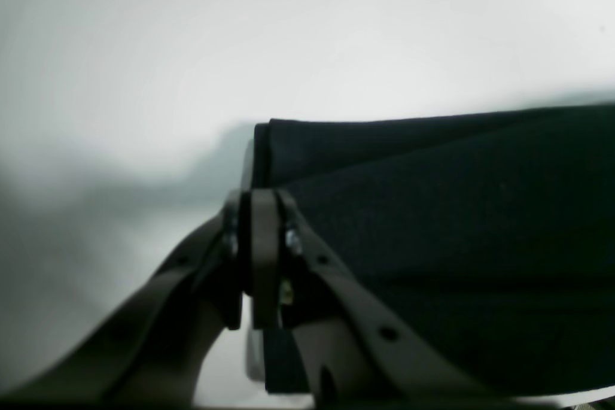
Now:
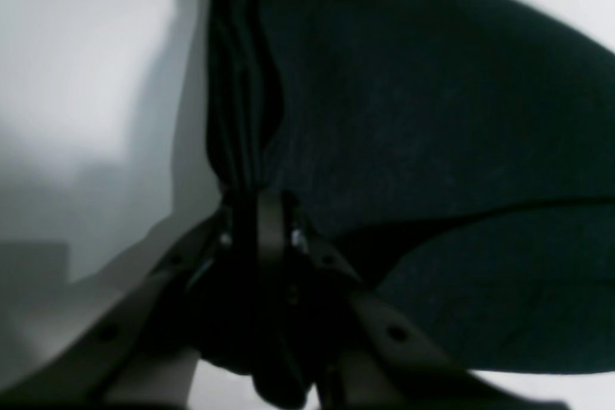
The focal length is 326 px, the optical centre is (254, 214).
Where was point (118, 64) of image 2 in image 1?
[190, 125]
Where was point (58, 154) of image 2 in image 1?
[173, 178]
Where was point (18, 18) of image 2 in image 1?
[143, 118]
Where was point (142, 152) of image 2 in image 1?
[211, 167]
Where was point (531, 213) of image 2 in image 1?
[494, 136]
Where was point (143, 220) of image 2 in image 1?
[219, 203]
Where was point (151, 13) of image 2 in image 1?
[200, 93]
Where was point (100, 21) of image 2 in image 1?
[177, 106]
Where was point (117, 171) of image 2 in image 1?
[201, 180]
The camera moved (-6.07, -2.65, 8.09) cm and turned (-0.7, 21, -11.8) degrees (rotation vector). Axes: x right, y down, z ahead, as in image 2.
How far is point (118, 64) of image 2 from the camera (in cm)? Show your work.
Same point in image 1: (190, 125)
Lens distortion: small
With the camera's turn undone = (190, 125) rotated by (0.7, -21, 11.8) degrees = (75, 81)
Disparity in x = 75 - 118 = -43 px
Pixels from centre = 75 - 254 = -179 px
Depth = (focal length * move right - pixels from centre * move ahead) / disparity = (326 * (-6.07) - (-179) * 8.09) / (-43) = (-1978.82 - (-1448.11)) / (-43) = -530.71 / (-43) = 12.3 cm
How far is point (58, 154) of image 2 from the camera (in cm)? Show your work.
Same point in image 1: (173, 178)
Lens distortion: small
With the camera's turn undone = (173, 178) rotated by (0.7, -21, 11.8) degrees = (39, 135)
Disparity in x = 39 - 58 = -19 px
Pixels from centre = 39 - 254 = -215 px
Depth = (focal length * move right - pixels from centre * move ahead) / disparity = (326 * (-6.07) - (-215) * 8.09) / (-19) = (-1978.82 - (-1739.35)) / (-19) = -239.47 / (-19) = 12.6 cm
